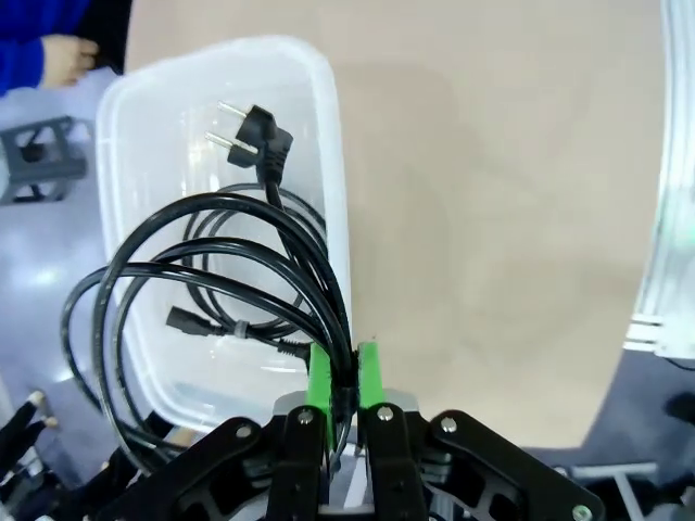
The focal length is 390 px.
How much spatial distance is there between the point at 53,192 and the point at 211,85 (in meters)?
1.72

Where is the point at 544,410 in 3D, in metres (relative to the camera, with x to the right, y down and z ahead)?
(0.225, 0.162, 0.387)

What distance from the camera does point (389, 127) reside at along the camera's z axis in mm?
344

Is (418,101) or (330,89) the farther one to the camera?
(418,101)

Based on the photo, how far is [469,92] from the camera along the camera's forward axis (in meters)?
0.32

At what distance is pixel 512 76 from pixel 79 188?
1.87 meters

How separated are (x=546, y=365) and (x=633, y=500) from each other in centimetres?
150.5

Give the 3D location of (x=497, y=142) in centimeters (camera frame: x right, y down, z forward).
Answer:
(13.7, -11.3, 32.6)

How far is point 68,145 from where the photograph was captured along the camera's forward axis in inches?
58.61

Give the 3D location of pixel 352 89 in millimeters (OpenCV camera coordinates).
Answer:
(6, -165, 341)

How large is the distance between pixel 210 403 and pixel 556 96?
0.45m

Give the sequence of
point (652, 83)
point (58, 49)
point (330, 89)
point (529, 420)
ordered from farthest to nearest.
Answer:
point (58, 49) → point (529, 420) → point (652, 83) → point (330, 89)

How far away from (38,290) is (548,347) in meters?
2.50

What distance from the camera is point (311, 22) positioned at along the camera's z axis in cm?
32.9

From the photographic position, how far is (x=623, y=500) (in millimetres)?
1123

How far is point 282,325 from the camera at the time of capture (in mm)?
393

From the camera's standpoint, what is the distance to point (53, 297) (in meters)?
1.80

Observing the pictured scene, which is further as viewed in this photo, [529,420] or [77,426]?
[77,426]

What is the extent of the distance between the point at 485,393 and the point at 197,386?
313 millimetres

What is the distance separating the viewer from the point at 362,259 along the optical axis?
385 mm

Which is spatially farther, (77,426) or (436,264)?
(77,426)

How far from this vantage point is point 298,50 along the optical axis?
23.5cm

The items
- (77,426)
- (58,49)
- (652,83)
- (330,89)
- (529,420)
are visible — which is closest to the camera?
(330,89)
